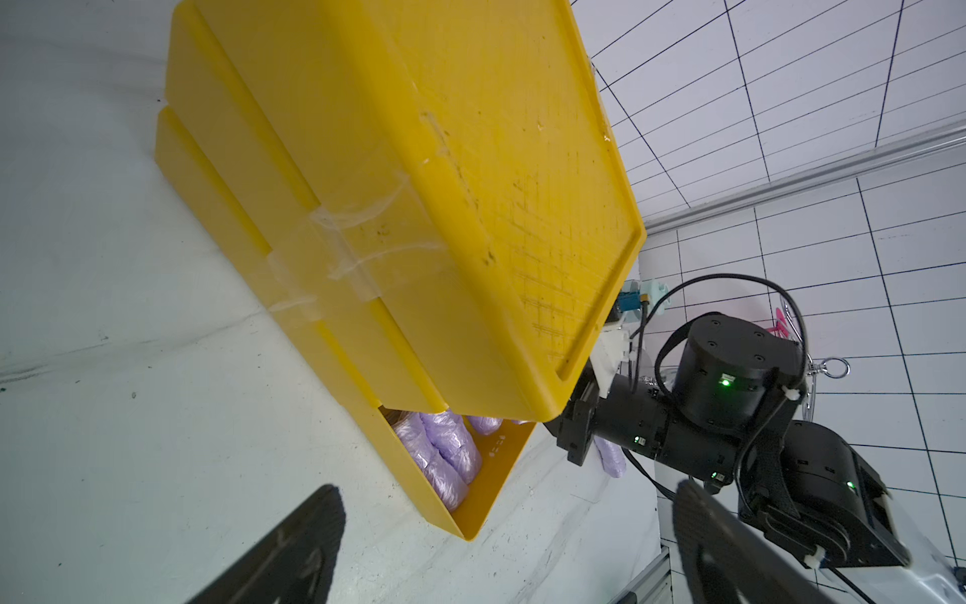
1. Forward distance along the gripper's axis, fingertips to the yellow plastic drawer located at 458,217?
5.3 centimetres
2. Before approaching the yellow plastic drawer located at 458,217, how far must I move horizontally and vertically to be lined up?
1.4 centimetres left and 6.0 centimetres up
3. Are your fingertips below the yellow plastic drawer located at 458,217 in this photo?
yes
